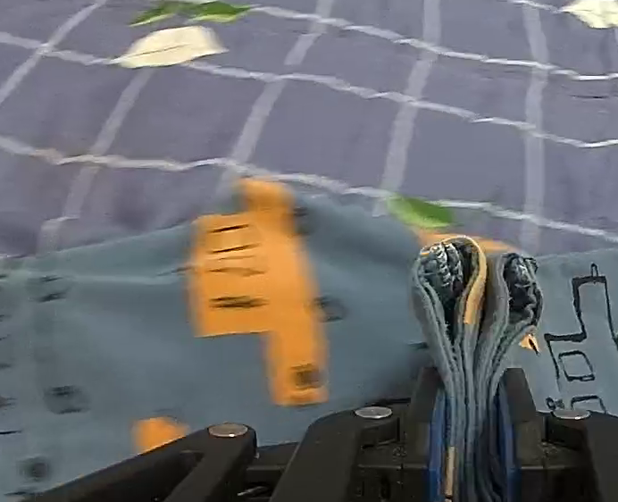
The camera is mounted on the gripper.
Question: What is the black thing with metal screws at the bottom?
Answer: A gripper

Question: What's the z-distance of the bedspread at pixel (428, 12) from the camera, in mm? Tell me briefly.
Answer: Approximately 386 mm.

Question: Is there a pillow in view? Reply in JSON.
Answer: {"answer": "no"}

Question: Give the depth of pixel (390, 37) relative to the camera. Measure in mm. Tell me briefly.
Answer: Estimated at 365 mm.

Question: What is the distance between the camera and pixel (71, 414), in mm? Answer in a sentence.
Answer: I'd estimate 217 mm.

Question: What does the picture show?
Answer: A black gripper pinches a fold of blue-grey fabric with orange and black designs, lying on a purplish-grey checked cloth with leaf and petal shapes.

